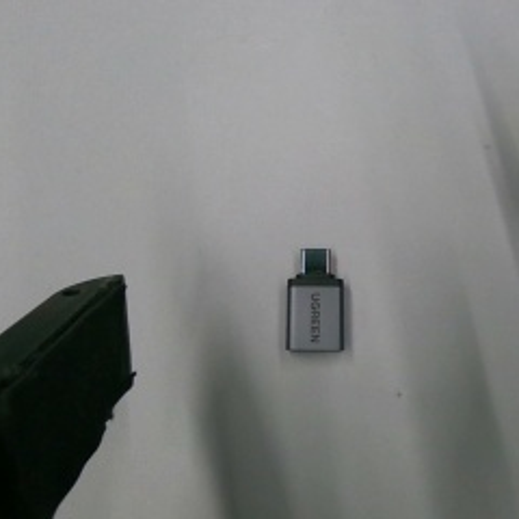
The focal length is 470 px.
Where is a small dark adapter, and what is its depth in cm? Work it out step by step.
Location: (314, 288)
Opposite edges: (314, 249), (314, 351)
Size in pixels = 351 − 249 = 102 px
Actual size ≈ 2.6 cm
Distance = focal length × actual size ÷ size in pixels = 470 × 2.6 ÷ 102 = 12.0 cm
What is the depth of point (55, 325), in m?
0.07
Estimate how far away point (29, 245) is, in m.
0.13
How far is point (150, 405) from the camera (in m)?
0.12
